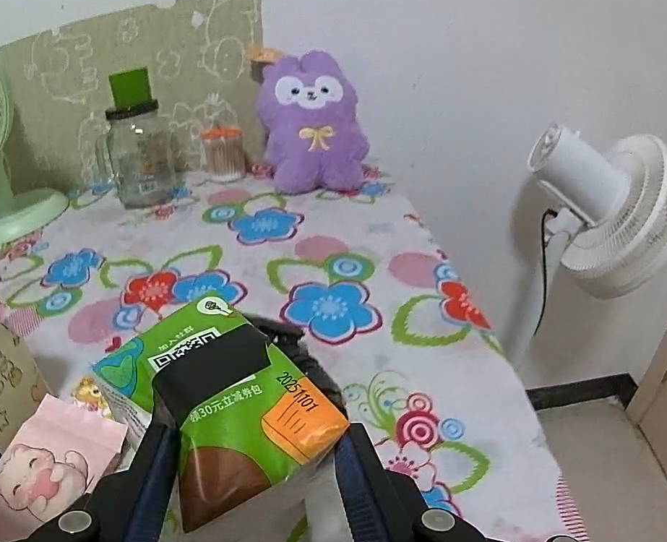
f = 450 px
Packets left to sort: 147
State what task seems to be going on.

A gripper is holding a green and orange packet above a table.

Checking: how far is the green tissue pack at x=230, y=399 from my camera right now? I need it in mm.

I'd say 113 millimeters.

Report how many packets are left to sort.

147 packets

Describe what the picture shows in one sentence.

A gripper holds a green packet over a table with a floral cloth, with a purple plush toy, a glass jar and a container of thin sticks at the back and a white fan to the right.

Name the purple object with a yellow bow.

A plush toy

